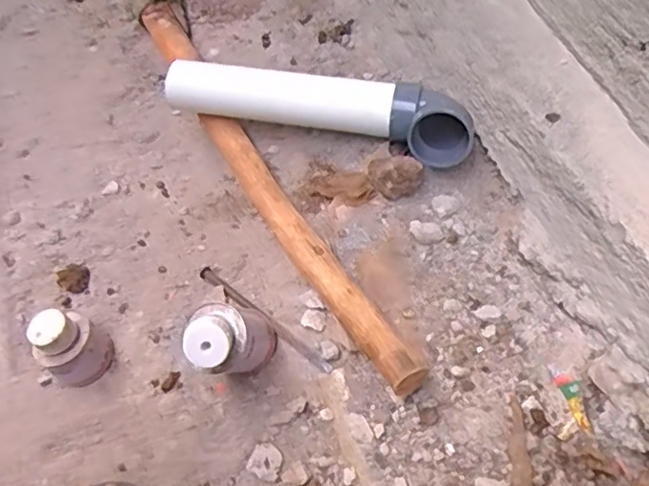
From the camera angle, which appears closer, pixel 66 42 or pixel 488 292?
pixel 488 292

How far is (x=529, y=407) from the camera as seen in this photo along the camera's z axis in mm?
551

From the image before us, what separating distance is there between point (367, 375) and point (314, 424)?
7.1cm

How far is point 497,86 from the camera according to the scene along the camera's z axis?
1.952 ft

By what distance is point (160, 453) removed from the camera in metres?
0.61

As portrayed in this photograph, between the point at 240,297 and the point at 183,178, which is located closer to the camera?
the point at 240,297

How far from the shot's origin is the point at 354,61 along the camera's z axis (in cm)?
78.9

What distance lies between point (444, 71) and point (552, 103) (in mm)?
167

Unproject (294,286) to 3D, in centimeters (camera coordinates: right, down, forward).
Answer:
(-3.3, 4.8, 66.5)

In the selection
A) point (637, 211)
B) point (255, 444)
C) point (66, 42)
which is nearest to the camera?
point (637, 211)

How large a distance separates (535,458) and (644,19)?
1.239 feet

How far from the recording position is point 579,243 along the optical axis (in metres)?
0.54

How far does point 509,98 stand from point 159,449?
49.2cm

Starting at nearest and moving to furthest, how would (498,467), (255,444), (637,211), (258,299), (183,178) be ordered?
(637,211), (498,467), (255,444), (258,299), (183,178)

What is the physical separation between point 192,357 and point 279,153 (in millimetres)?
308

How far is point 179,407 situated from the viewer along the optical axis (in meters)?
0.62

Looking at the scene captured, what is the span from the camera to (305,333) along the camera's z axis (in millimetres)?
625

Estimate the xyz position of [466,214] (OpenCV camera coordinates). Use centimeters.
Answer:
(15.4, -3.1, 65.6)

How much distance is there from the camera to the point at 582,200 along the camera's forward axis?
52.0 centimetres

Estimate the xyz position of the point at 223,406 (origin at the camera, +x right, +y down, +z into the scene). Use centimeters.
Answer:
(-10.4, 16.8, 62.0)

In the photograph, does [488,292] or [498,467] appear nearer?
[498,467]

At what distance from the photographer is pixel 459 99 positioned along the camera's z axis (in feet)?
2.21

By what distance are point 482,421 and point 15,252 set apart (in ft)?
1.94
